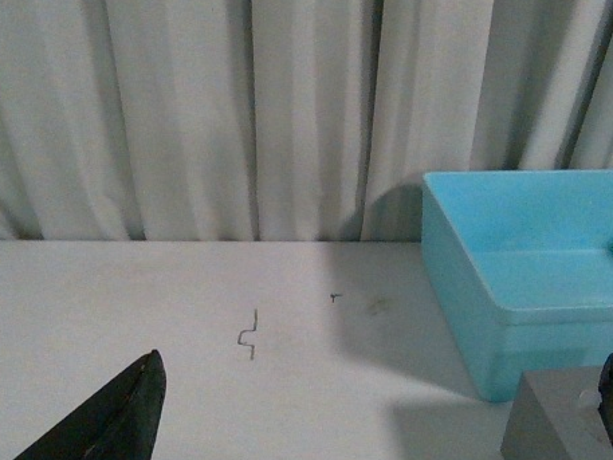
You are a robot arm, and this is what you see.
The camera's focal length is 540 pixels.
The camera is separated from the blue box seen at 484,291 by 39.4 centimeters.
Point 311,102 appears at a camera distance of 53.8 centimeters.
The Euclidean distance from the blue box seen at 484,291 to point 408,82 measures 22.9 centimeters.
